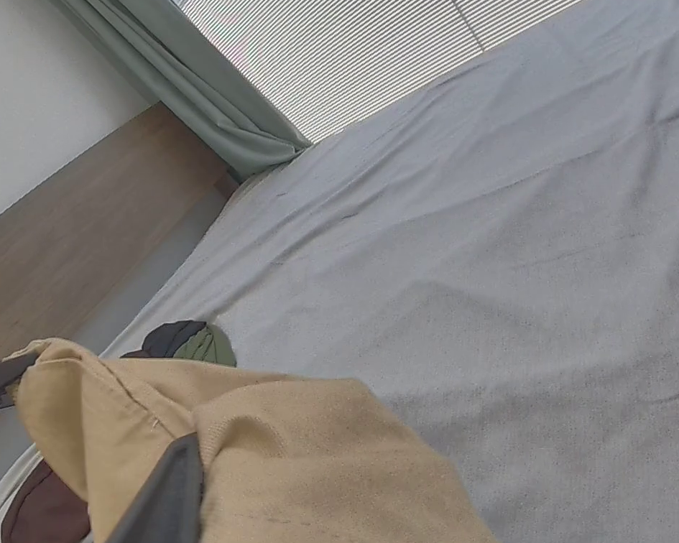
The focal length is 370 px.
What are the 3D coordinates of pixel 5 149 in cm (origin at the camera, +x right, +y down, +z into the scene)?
(-97.8, -37.0, 77.5)

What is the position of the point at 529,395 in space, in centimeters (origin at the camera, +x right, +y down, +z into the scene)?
(14.4, 8.9, 27.1)

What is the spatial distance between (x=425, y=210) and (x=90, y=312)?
89.8 centimetres

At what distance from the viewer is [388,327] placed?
414mm

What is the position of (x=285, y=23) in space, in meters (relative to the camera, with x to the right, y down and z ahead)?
(-0.129, -0.814, 1.082)

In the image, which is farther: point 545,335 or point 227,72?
point 227,72

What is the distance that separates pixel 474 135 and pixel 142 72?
113.9 cm

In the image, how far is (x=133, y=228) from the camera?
105.1cm

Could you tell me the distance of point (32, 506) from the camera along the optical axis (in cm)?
37.8

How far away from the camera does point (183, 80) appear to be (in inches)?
44.04

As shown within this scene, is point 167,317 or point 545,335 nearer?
point 545,335

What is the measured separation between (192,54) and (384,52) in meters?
0.64

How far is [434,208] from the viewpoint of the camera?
53.4cm

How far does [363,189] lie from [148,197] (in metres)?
0.79

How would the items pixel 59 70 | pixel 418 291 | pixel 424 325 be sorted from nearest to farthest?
pixel 424 325 → pixel 418 291 → pixel 59 70

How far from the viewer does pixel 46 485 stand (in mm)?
409

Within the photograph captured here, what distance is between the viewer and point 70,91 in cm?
99.7

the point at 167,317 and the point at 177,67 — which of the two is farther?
the point at 177,67

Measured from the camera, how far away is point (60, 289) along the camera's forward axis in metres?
0.82

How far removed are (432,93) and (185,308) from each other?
0.81 meters

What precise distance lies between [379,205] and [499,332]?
359 millimetres

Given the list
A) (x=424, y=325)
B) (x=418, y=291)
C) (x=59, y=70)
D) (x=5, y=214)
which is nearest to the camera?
(x=424, y=325)

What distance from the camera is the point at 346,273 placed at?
54.0 cm
